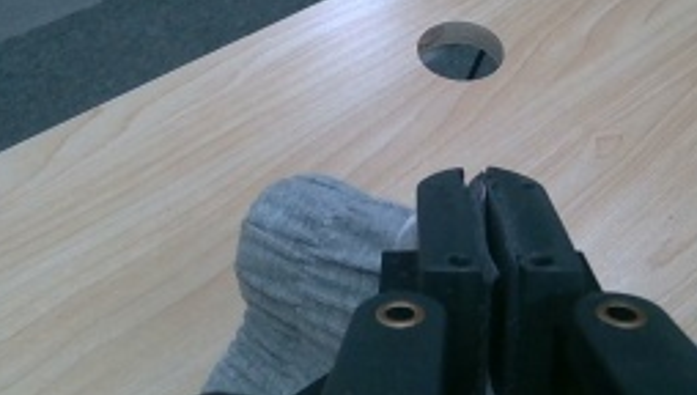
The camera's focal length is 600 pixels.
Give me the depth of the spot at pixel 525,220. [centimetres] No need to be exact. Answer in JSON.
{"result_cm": 9}
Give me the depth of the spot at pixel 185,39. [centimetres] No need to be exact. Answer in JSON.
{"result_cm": 124}
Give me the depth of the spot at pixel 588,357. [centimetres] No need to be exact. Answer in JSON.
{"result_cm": 7}
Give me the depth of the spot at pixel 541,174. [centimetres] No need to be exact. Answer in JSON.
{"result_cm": 28}
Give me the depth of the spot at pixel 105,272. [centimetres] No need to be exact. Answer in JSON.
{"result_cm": 27}
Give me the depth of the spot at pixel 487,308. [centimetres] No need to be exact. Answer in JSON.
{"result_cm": 8}
